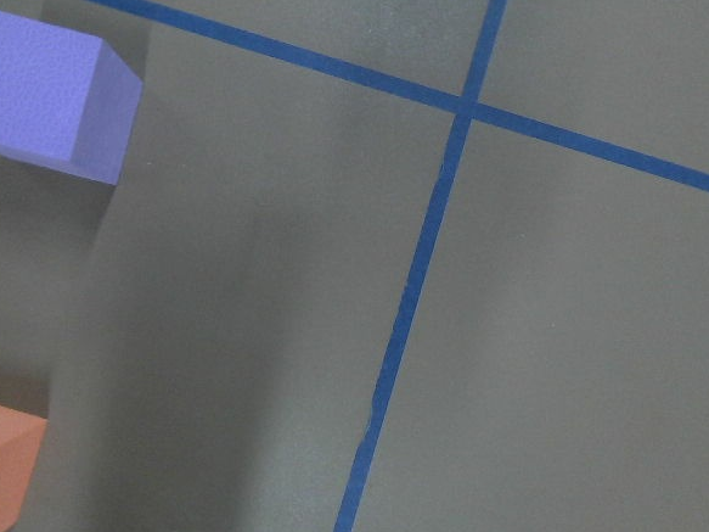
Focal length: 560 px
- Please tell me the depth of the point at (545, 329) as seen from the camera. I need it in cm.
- Approximately 32.8cm.
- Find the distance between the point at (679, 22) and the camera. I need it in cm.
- I'd estimate 33.5cm.
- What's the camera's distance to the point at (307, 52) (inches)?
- Depth: 12.7in.
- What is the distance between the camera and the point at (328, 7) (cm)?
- 32.3cm or so.
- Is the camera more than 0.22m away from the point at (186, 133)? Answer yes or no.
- yes
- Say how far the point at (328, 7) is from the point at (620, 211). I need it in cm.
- Around 20.7cm.
